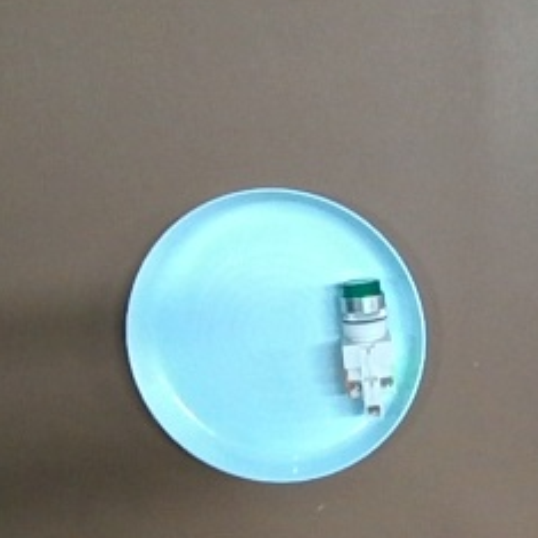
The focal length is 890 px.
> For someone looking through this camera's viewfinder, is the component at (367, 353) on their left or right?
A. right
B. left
A
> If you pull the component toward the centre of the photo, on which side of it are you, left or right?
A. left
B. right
A
